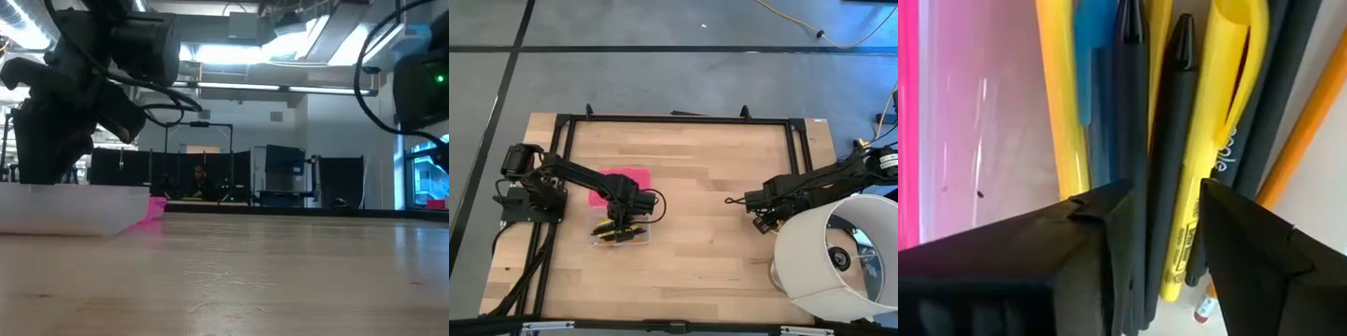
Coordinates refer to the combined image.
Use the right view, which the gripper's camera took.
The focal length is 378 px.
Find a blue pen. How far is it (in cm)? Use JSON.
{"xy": [1093, 12], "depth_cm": 10.4}
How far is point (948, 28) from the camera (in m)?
0.106
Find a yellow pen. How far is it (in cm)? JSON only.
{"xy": [1056, 69], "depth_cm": 10.8}
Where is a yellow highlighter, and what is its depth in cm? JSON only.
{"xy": [1225, 92], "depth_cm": 11.7}
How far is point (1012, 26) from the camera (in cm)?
10.8
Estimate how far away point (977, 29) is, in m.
0.107
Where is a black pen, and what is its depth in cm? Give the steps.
Pixel: (1170, 150)
Edges: (1151, 165), (1181, 170)
Size in the image = sqrt((1181 - 1151)^2 + (170 - 165)^2) = 30 px
Real size ≈ 1.1 cm
Depth = focal length * real size / size in the image = 378 * 1.1 / 30 = 13.9 cm
